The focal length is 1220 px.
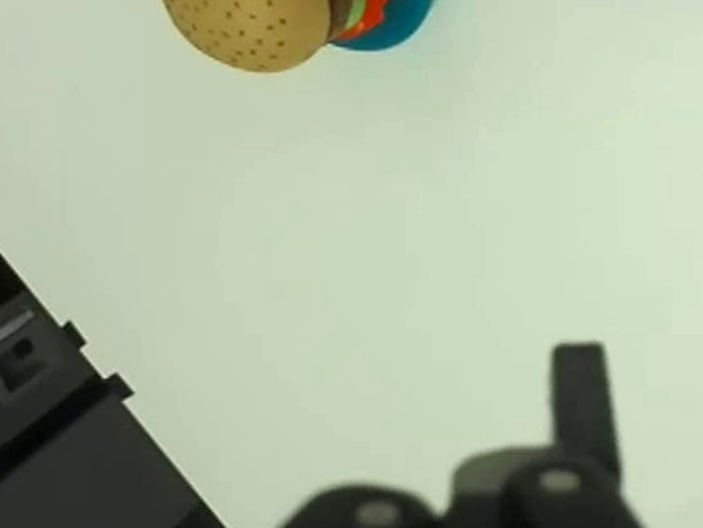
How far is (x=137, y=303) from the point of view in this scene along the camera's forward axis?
71.5cm

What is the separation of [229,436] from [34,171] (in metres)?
0.19

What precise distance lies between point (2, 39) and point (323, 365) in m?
0.23

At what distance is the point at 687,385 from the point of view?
46.1 cm

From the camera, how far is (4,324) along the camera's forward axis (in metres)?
2.44

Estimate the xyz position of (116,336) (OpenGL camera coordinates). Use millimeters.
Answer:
(-138, -44, -760)

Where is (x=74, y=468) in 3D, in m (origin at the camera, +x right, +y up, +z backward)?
(-0.527, -0.397, -2.466)

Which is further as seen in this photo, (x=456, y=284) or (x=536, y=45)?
(x=456, y=284)

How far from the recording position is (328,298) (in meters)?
0.59

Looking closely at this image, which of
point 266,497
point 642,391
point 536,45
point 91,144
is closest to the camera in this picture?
point 536,45

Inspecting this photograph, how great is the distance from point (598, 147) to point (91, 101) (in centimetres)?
29.7

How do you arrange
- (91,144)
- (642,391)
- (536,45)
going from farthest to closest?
(91,144), (642,391), (536,45)

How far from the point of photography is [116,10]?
1.861ft

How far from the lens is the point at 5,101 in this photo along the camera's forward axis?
2.237ft

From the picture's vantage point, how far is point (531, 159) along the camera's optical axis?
0.45 metres

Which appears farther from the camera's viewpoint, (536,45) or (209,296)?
(209,296)

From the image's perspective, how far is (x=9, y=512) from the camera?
2379 millimetres

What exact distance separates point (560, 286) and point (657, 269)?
0.161 feet

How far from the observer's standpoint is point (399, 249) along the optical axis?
1.738 feet

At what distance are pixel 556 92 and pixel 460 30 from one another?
0.04 m

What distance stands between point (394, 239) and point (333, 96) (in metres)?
0.07

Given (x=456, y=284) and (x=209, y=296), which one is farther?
(x=209, y=296)

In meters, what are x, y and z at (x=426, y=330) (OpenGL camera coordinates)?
(0.034, -0.030, -0.551)
